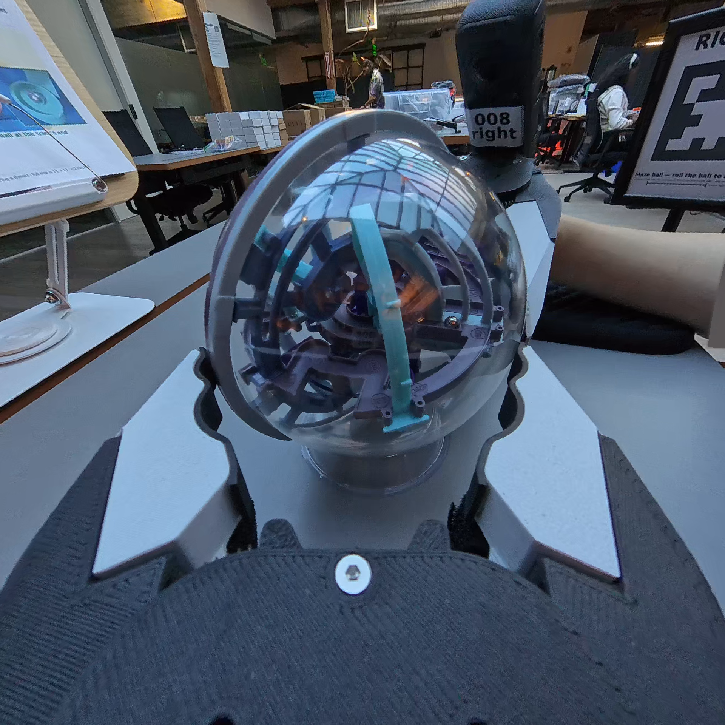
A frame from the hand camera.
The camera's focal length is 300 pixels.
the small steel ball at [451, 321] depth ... 11.5 centimeters
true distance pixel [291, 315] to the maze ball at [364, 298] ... 2.8 centimeters
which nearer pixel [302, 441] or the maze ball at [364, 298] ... the maze ball at [364, 298]
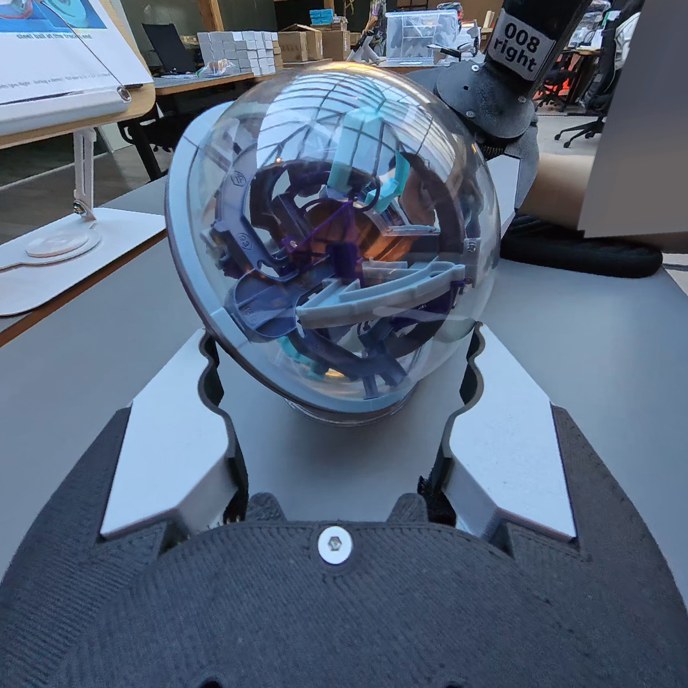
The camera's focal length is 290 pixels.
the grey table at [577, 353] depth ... 22.9 centimeters
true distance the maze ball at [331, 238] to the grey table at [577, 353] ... 23.4 centimeters
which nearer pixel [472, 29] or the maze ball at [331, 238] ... the maze ball at [331, 238]
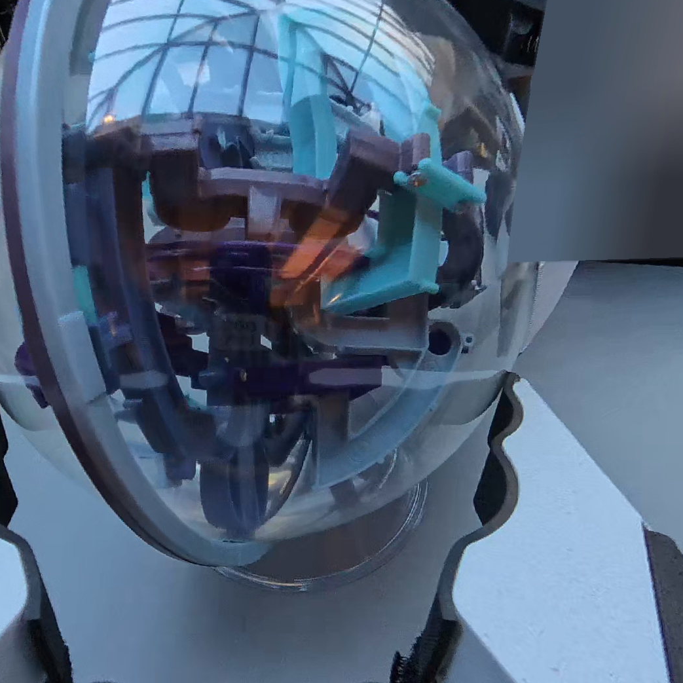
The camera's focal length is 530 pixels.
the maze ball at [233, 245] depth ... 9.7 centimeters
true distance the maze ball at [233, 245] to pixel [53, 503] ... 17.6 centimeters
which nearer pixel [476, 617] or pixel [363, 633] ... pixel [476, 617]
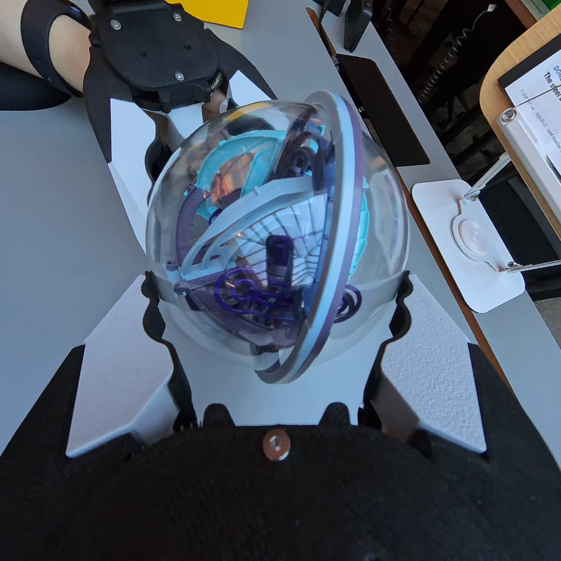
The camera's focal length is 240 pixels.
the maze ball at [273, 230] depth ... 9.4 centimeters
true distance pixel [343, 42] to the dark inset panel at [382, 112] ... 17.5 centimeters
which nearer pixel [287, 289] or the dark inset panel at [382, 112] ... pixel [287, 289]
